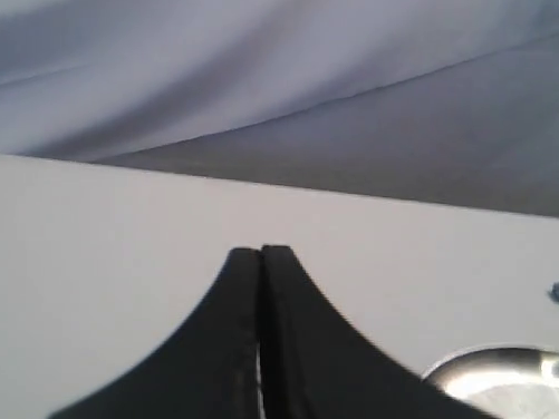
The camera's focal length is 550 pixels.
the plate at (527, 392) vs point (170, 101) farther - point (170, 101)
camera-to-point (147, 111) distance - 108.6 centimeters
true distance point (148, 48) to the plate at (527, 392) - 85.3 centimeters
